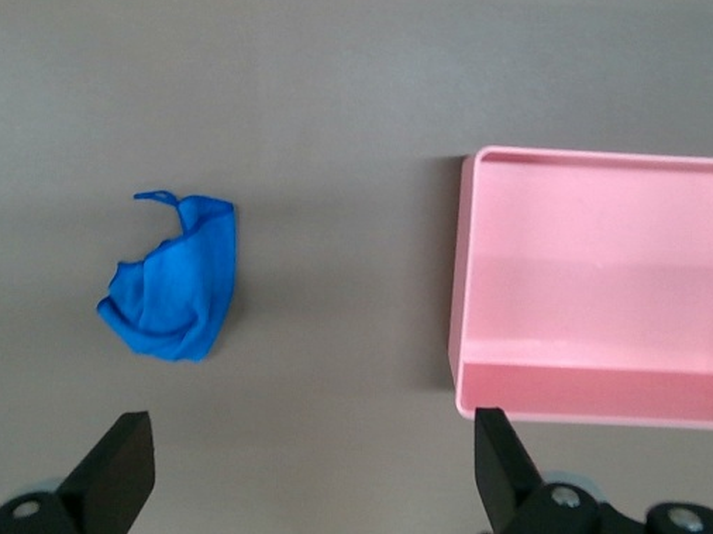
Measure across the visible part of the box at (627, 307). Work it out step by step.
Physical size: about 25.9 cm
Edges: (621, 423), (635, 155)
Size in the image = sqrt((635 - 621)^2 + (423 - 155)^2) = 268 px
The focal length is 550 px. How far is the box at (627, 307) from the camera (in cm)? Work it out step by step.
Distance from the camera = focal length * physical size / size in the image = 550 * 25.9 / 268 = 53.2 cm
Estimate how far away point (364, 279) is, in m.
0.57
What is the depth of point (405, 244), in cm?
56.8
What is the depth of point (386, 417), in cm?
59.9
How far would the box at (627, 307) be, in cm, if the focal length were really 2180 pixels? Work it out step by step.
Distance from the camera = focal length * physical size / size in the image = 2180 * 25.9 / 268 = 210.7 cm
